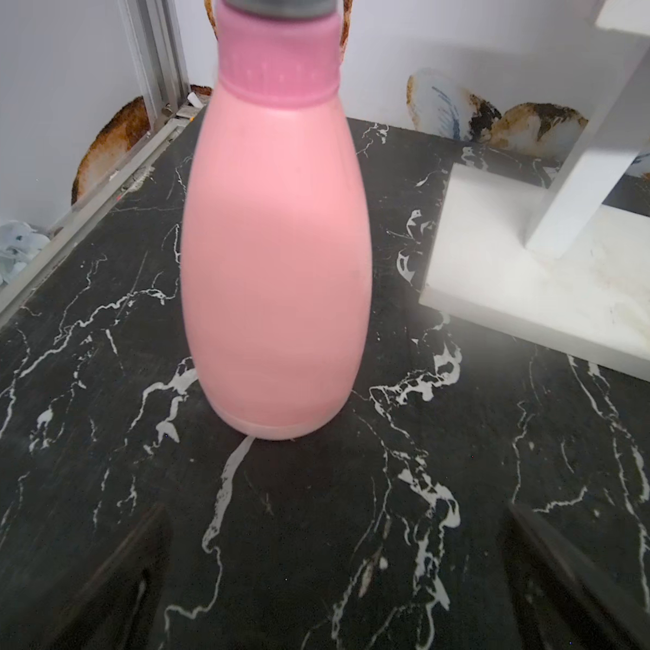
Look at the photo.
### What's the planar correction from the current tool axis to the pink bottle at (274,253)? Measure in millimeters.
left 16 millimeters, then up 59 millimeters

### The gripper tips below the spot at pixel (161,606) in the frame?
no

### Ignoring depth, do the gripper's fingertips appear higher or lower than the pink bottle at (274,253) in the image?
lower

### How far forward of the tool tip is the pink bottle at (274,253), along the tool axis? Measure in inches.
~1.2 inches

